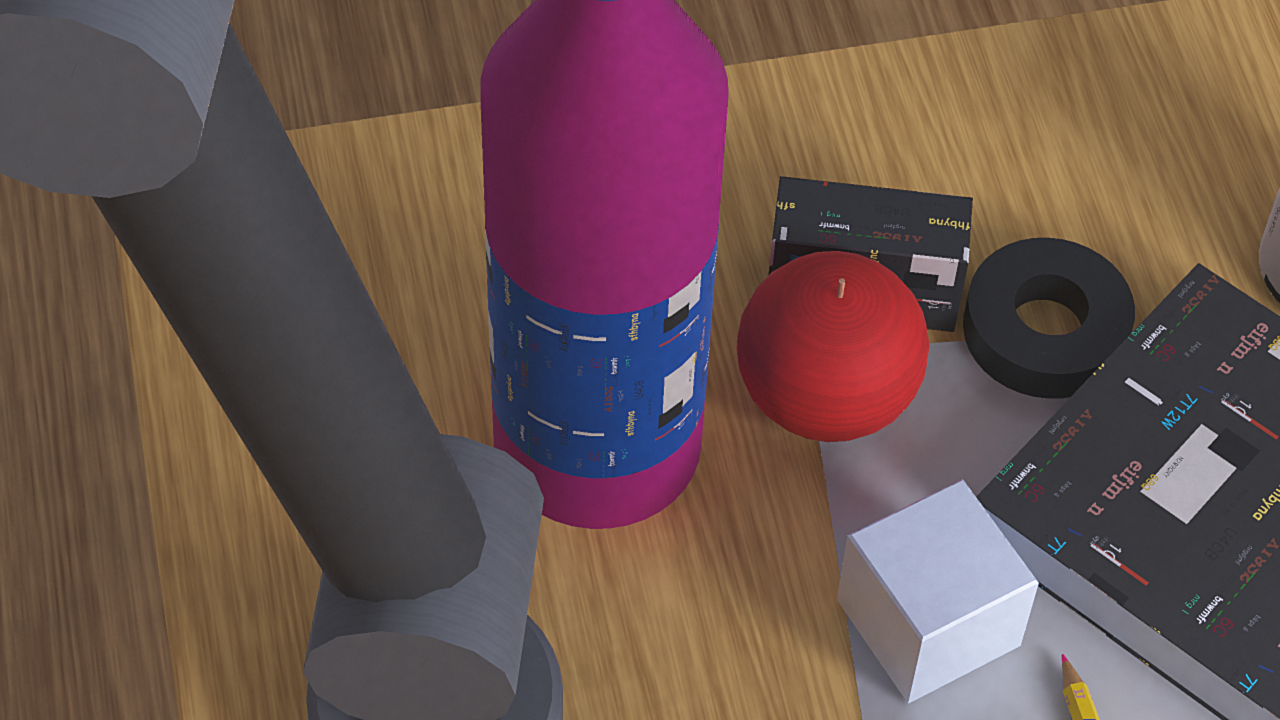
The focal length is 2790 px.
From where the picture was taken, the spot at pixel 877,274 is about 1144mm away.
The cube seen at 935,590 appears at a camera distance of 1079mm.
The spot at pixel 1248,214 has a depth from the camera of 1254mm.
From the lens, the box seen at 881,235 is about 1177mm away.
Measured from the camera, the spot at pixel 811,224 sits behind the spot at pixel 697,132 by 211mm.
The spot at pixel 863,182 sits 1259mm from the camera.
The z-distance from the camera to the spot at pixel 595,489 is 1129mm.
